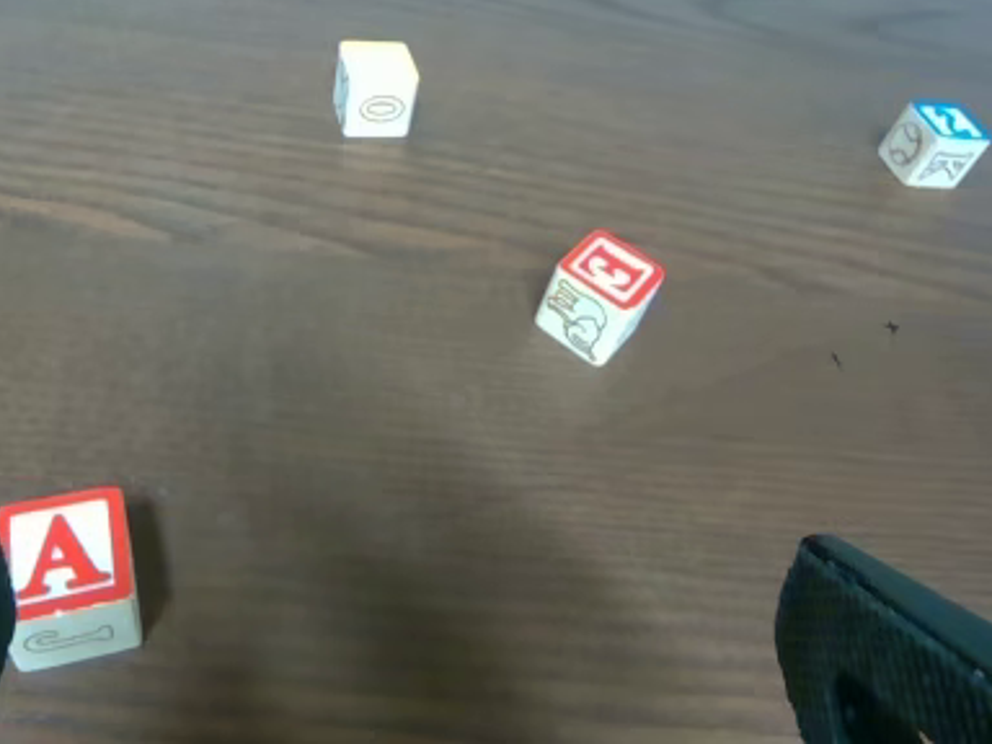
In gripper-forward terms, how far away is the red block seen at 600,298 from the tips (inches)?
7.1 in
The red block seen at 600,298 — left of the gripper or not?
no
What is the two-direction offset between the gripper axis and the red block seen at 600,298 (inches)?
2.8 in to the right; 2.3 in down
